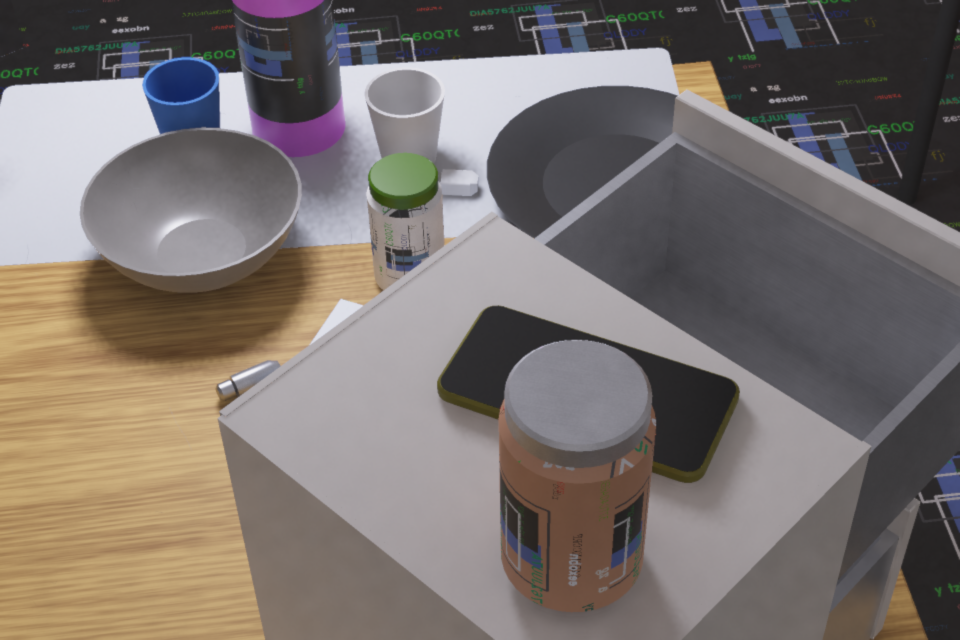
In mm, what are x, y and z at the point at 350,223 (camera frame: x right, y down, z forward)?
(-114, -85, 1389)

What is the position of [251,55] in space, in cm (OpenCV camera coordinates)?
(-20.0, -23.2, 138.2)

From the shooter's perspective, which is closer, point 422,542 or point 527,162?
point 422,542

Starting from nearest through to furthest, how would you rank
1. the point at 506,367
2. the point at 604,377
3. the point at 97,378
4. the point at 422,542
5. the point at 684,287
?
1. the point at 604,377
2. the point at 422,542
3. the point at 506,367
4. the point at 684,287
5. the point at 97,378

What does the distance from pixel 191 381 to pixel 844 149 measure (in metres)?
1.427

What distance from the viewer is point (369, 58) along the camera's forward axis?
2.594 m

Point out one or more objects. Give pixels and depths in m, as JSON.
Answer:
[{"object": "cup", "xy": [406, 100], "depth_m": 1.437}]

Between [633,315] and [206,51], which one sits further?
[206,51]

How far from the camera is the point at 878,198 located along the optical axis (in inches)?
37.23

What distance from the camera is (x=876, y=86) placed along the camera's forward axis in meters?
2.517

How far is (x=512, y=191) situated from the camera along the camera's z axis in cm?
139.2

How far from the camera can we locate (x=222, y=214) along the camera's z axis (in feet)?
4.568

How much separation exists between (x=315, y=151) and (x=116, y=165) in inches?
7.40

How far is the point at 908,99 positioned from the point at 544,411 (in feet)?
6.494

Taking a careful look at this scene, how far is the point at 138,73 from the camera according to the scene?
2.578 metres

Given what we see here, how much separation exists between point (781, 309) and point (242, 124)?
63.7 cm

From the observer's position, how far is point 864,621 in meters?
1.041

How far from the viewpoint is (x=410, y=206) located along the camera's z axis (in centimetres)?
124.7
